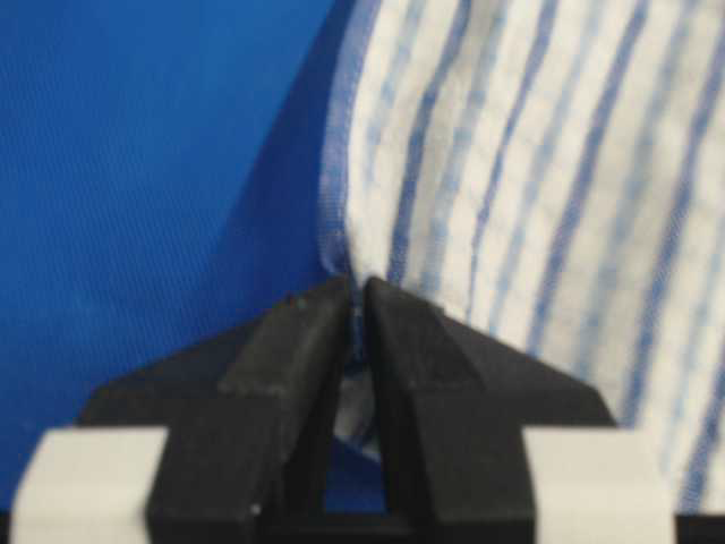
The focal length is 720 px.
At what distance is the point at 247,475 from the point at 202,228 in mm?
111

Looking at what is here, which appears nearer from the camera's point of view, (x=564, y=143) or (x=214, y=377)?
(x=214, y=377)

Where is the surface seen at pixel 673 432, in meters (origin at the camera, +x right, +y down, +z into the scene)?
(0.079, 0.040, 0.174)

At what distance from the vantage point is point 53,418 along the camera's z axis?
0.548 ft

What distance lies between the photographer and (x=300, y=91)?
0.192m

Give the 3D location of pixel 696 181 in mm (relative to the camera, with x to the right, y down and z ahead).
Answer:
(91, -23, 189)

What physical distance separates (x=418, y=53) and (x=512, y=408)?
0.394 ft

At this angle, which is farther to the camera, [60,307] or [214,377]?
[60,307]

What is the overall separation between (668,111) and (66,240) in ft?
0.533

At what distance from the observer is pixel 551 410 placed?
0.289 ft

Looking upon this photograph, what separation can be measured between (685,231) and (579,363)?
1.77 inches

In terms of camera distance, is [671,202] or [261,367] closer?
[261,367]

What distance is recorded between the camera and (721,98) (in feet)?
0.642

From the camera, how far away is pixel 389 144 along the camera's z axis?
7.01 inches

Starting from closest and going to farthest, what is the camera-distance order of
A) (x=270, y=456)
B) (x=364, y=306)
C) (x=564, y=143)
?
(x=270, y=456) → (x=364, y=306) → (x=564, y=143)

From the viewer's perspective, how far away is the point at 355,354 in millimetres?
156

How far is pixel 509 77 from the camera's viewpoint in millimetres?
189

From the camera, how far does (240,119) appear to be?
7.45 inches

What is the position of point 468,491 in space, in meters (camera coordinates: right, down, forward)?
(0.012, 0.023, 0.075)

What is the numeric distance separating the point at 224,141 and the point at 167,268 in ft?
0.120

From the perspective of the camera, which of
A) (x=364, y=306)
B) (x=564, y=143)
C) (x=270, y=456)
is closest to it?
(x=270, y=456)

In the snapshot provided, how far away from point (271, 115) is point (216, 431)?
4.74 inches

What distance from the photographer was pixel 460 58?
0.615 feet
